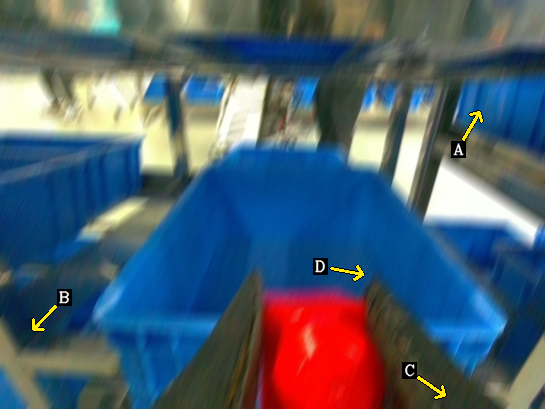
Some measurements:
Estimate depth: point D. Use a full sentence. Point D lies at roughly 23.4 inches from the camera.
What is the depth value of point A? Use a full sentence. Point A is at a depth of 36.1 inches.
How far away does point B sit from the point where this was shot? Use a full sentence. The distance between the lens and point B is 18.1 inches.
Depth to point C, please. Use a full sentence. The estimated depth of point C from the camera is 2.4 inches.
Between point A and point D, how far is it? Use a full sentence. The distance separating point D and point A is roughly 25.1 inches.
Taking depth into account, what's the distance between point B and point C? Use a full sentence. The straight-line distance between point B and point C is 21.7 inches.
